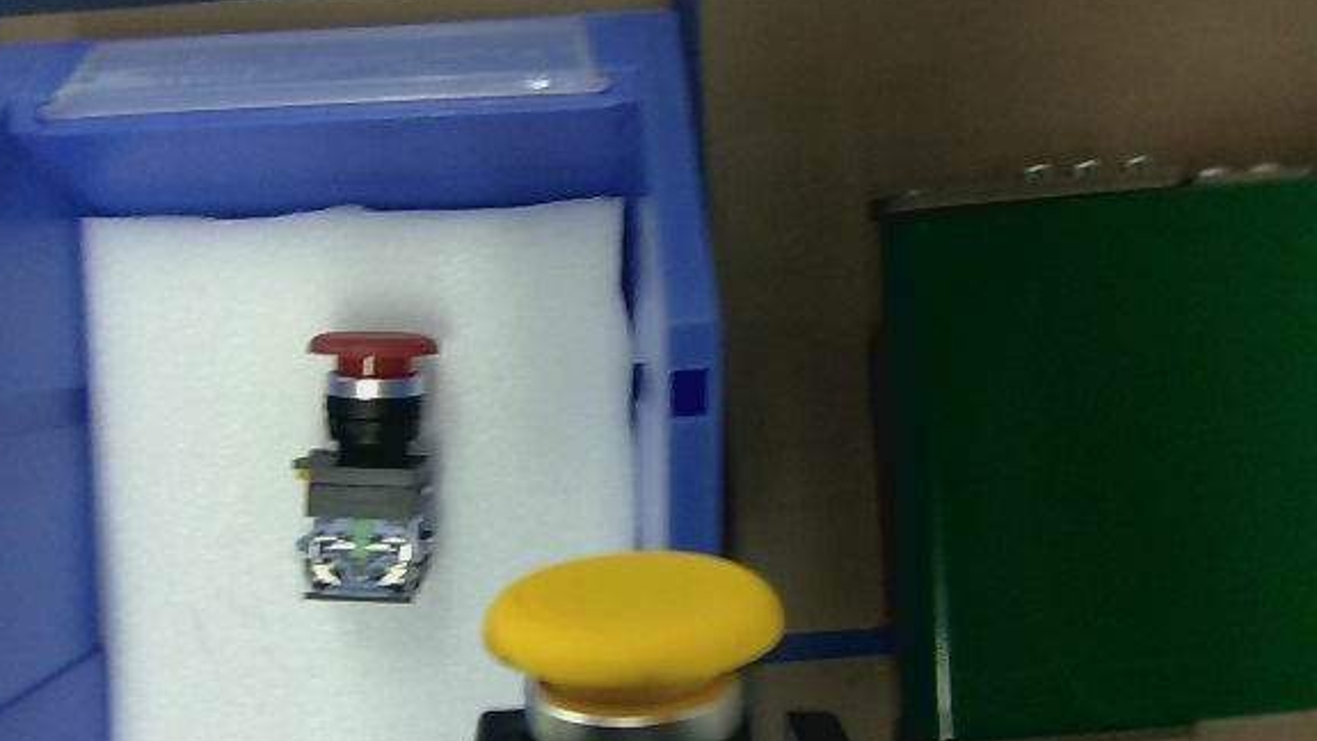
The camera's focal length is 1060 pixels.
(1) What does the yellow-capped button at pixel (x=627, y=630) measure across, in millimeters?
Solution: roughly 39 millimeters
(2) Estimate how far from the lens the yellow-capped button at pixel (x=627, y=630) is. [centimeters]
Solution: It's 13.6 centimeters away.
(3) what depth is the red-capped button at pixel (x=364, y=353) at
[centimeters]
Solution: That's 30.0 centimeters.
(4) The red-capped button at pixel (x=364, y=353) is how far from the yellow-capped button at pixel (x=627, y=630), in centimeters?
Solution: That's roughly 18.3 centimeters.
